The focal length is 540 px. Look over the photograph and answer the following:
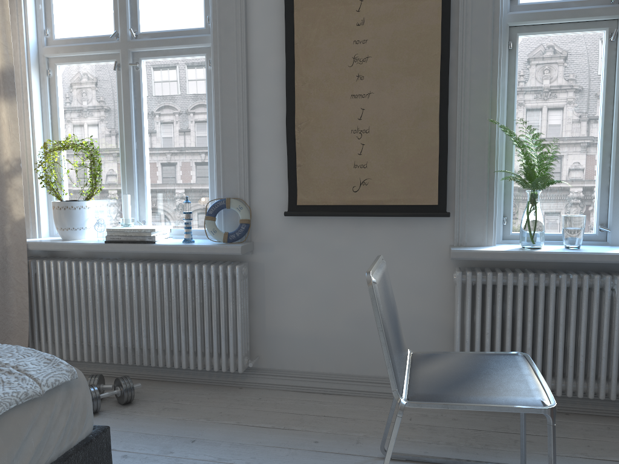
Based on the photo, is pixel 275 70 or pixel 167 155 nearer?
pixel 275 70

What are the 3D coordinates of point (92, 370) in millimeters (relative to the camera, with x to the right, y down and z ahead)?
(-1202, 715, 2973)

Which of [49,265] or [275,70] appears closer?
[275,70]

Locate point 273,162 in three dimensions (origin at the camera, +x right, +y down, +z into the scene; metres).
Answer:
(-0.18, -0.40, 2.66)

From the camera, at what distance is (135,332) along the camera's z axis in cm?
277

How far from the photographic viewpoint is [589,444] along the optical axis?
2.13 metres

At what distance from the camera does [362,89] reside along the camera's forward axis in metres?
2.49

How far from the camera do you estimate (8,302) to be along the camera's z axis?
2.83m

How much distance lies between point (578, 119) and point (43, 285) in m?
2.82

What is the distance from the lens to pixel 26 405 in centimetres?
133

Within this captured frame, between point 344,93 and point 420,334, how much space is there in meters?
1.21

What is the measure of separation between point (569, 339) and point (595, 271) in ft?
1.10

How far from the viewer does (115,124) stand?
2962mm

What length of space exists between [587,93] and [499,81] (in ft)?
1.38

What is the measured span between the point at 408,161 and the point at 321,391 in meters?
1.21

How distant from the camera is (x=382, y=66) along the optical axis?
8.06 feet

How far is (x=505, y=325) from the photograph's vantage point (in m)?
2.40

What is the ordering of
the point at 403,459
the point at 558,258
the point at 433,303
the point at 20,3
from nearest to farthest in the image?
the point at 403,459
the point at 558,258
the point at 433,303
the point at 20,3

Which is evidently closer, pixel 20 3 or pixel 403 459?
pixel 403 459

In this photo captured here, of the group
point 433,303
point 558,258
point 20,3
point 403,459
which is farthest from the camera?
point 20,3

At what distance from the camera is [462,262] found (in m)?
2.52

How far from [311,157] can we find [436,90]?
650 millimetres

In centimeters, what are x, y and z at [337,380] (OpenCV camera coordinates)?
(14, 70, 269)
